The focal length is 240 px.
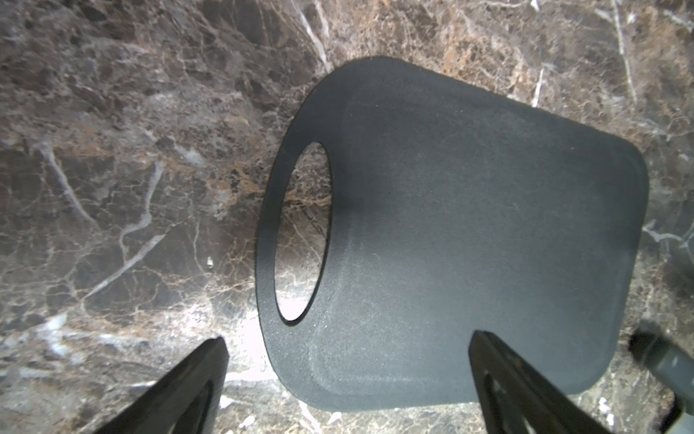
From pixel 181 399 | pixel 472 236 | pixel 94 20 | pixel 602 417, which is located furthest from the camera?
pixel 602 417

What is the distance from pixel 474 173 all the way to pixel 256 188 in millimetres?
145

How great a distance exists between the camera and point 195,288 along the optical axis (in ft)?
0.432

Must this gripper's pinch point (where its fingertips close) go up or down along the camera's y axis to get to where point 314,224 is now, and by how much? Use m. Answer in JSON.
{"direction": "up", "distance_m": 0.043}

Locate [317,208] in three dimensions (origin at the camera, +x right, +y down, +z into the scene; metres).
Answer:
(-0.014, -0.001, 0.145)

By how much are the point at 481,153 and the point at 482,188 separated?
0.023 meters

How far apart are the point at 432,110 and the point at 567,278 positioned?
17.9 centimetres

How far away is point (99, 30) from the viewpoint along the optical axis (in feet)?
0.367

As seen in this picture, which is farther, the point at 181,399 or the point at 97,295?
the point at 97,295

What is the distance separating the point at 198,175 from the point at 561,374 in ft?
1.035

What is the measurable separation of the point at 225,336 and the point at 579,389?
0.303 metres

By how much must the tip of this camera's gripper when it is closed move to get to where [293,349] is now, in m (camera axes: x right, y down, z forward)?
(-0.029, 0.029, 0.053)

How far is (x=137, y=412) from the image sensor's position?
0.204 ft

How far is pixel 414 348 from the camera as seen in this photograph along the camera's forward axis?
0.558 feet

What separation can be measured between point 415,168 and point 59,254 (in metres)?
0.192

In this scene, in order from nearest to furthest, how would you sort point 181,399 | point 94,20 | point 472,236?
point 181,399, point 94,20, point 472,236

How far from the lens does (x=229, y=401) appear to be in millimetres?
142

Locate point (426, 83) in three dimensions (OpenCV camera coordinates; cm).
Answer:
(5.5, -7.6, 15.5)

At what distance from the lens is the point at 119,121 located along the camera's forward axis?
0.117 metres

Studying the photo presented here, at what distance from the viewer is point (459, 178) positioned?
167 mm

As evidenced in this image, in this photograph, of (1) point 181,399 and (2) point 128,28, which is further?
(2) point 128,28

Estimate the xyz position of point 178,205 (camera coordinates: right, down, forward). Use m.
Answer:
(-0.084, -0.003, 0.126)

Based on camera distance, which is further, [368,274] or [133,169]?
[368,274]

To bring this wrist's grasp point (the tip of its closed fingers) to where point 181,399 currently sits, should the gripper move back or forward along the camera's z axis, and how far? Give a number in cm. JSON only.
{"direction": "back", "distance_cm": 2.4}

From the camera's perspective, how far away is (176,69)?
121mm

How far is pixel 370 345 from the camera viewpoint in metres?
0.161

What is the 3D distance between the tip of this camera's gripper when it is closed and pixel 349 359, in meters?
0.075
